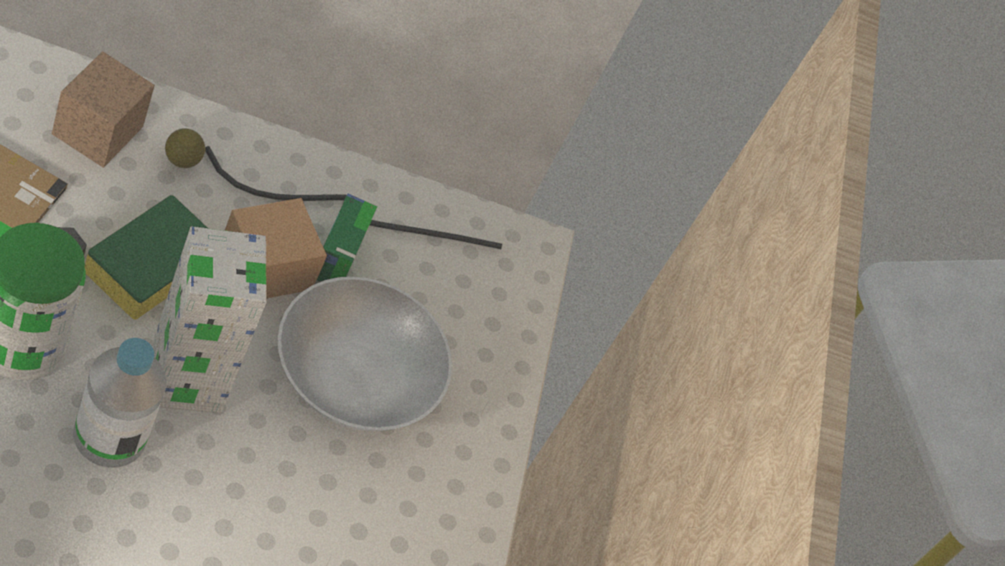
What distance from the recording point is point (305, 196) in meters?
1.986

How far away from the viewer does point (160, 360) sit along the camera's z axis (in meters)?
1.774

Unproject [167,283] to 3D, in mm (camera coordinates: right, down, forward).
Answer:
(-314, 0, 1841)

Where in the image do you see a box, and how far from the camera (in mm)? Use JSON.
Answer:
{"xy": [210, 317], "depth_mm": 1686}

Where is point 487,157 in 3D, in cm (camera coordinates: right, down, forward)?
(-1.9, -15.8, 248.0)

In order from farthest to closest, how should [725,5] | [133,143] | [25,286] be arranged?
1. [725,5]
2. [133,143]
3. [25,286]

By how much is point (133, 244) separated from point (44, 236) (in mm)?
159

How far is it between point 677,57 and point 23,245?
1.988 metres

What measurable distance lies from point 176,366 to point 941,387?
4.095 feet

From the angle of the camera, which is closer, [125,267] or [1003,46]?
[125,267]

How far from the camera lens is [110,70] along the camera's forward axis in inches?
75.50

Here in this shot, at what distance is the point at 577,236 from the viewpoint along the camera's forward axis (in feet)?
10.476

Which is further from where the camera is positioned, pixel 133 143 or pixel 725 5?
pixel 725 5

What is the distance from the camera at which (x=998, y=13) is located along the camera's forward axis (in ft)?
12.677

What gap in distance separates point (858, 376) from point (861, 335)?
0.274 feet

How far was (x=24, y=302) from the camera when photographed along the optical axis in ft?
5.498

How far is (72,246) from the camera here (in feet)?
5.589

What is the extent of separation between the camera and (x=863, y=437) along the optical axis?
314.7cm
